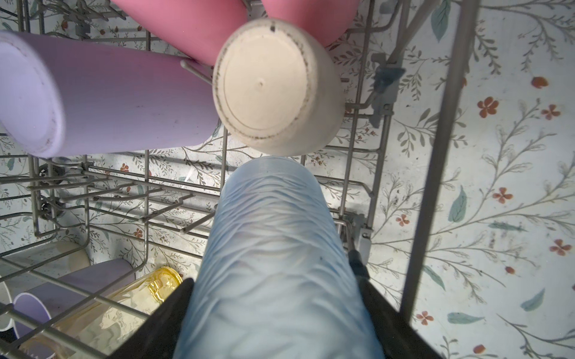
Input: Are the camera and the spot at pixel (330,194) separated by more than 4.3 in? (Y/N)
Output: Y
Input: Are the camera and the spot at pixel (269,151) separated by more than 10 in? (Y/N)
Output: N
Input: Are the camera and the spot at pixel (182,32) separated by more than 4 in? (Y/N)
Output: Y
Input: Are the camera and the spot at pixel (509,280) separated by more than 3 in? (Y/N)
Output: Y
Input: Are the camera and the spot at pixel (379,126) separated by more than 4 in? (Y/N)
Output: Y
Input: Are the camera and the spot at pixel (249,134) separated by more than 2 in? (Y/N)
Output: Y
